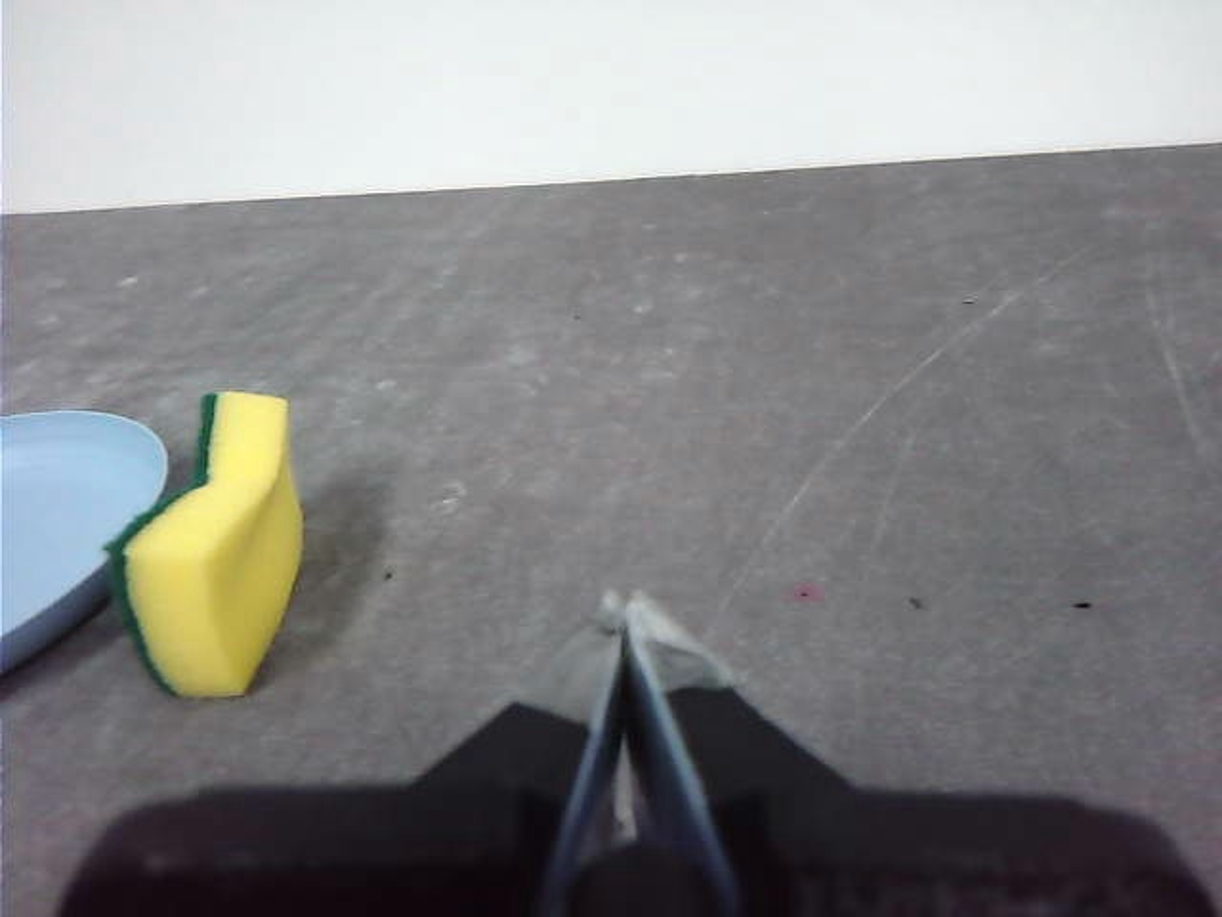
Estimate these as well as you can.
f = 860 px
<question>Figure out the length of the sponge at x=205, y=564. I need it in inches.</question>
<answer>4.3</answer>
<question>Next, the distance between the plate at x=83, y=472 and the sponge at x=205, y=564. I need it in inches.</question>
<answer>8.0</answer>
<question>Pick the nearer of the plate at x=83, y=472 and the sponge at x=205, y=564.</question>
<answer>sponge</answer>
